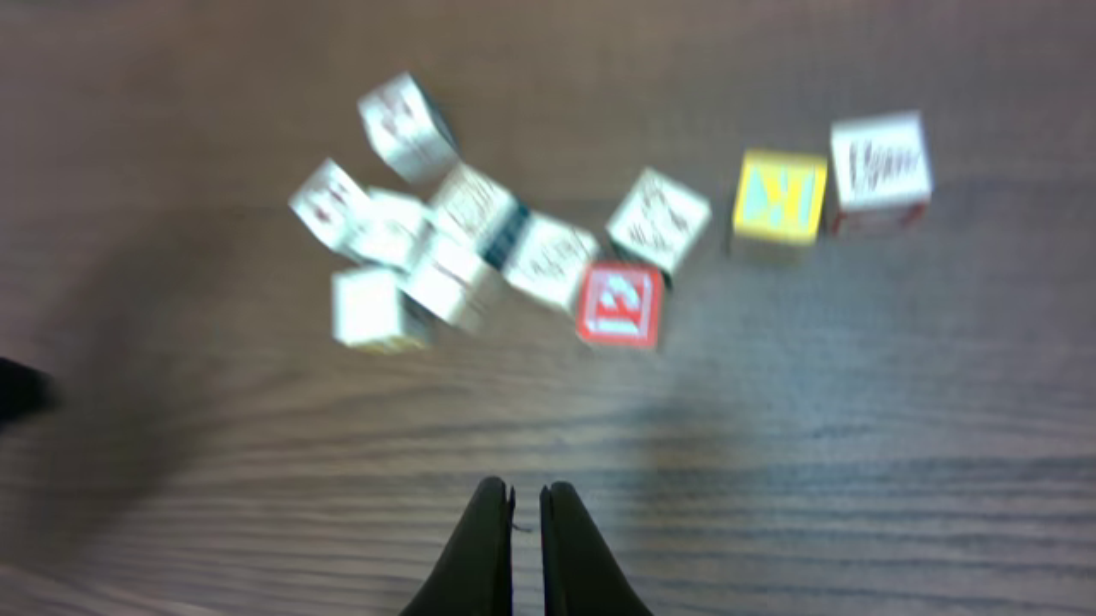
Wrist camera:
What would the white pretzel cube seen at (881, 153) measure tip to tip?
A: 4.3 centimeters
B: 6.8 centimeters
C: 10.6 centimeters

A

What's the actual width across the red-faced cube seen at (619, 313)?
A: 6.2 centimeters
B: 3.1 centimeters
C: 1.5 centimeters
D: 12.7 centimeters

B

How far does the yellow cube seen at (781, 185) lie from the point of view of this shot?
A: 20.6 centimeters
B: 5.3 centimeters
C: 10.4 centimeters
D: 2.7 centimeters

A

